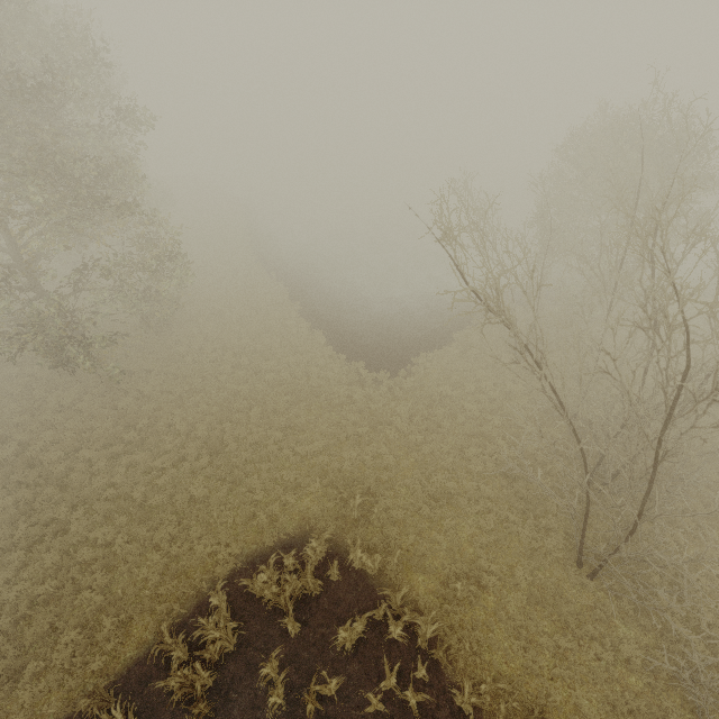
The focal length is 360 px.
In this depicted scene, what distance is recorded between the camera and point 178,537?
42.3 feet

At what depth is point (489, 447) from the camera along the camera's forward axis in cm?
1552

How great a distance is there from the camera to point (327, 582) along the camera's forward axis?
11961 mm

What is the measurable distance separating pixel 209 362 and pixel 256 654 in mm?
14875

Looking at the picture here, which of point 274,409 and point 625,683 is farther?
point 274,409

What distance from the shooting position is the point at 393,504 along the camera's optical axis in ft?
46.0

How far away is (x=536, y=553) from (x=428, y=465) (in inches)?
189

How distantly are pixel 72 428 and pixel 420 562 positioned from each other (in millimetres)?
16765

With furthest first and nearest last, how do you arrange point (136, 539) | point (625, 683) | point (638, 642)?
point (136, 539) → point (638, 642) → point (625, 683)

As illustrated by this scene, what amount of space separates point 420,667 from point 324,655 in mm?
2805

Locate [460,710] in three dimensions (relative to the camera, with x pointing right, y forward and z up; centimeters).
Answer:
(266, 950, -928)

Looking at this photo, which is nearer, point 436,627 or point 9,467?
point 436,627

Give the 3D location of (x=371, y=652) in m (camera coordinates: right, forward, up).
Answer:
(0.34, 10.51, -8.55)

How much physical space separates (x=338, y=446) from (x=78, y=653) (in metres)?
10.4

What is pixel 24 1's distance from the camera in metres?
12.9

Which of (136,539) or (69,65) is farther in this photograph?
(69,65)

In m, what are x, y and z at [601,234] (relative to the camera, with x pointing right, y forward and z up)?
(8.57, 12.72, 4.43)

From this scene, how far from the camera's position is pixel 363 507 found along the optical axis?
13070 mm

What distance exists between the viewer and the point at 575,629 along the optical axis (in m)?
10.6

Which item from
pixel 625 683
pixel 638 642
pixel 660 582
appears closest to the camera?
pixel 625 683
